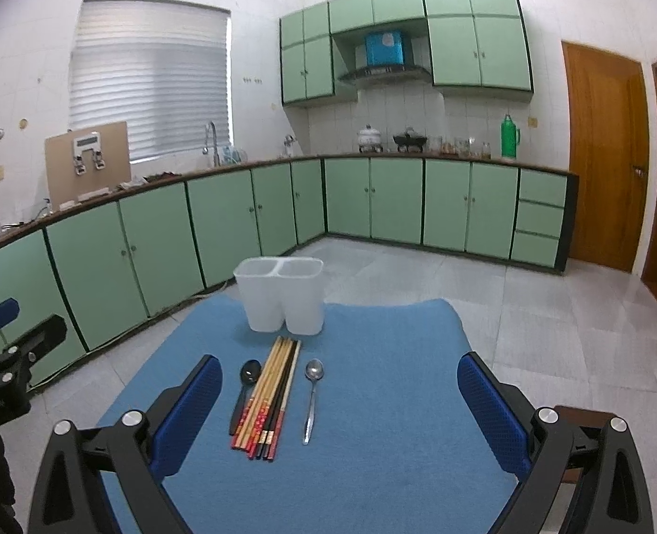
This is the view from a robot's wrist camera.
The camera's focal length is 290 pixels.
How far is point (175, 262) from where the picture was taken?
1.542 m from the camera.

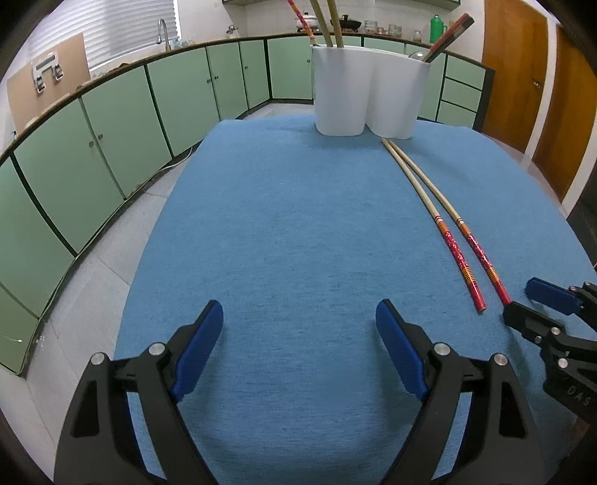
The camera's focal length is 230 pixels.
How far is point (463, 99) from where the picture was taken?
1.306 m from the camera.

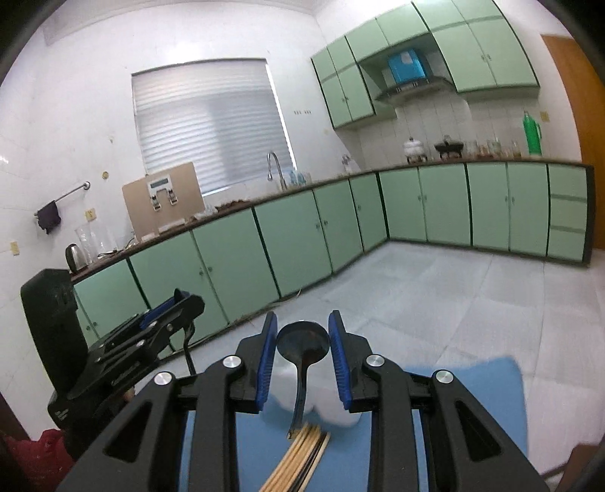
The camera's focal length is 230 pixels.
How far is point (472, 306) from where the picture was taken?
1.063 m from the camera.

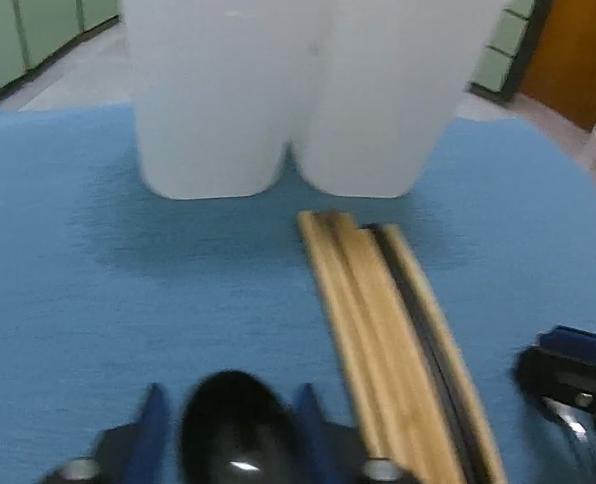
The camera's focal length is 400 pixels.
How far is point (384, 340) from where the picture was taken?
0.143 m from the camera.

